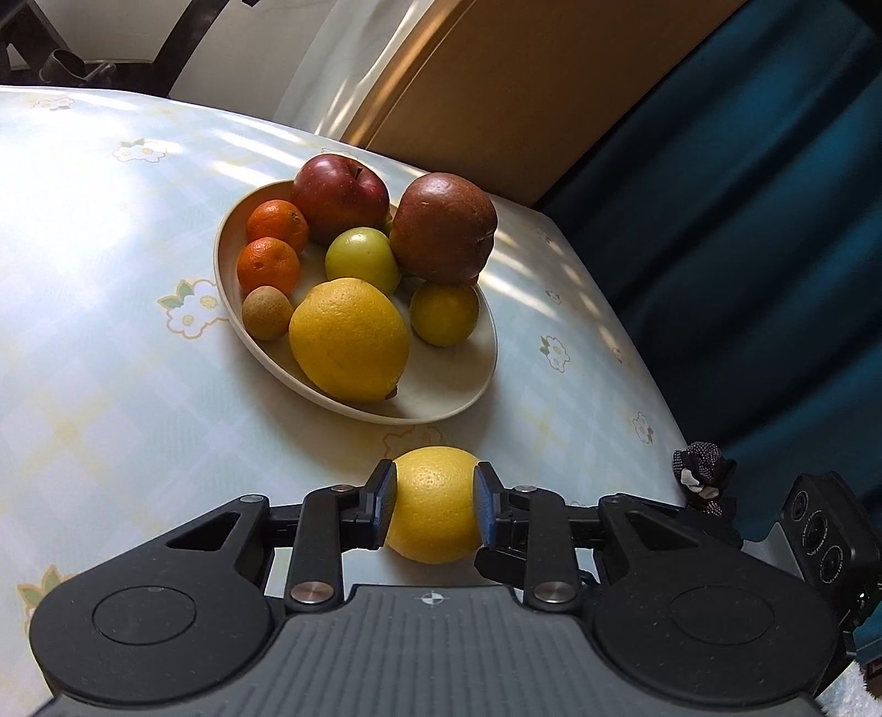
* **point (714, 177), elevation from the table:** 261 mm
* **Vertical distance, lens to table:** 182 mm
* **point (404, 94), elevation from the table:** 66 mm
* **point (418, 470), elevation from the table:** 54 mm
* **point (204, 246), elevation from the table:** 0 mm
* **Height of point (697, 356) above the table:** 58 mm
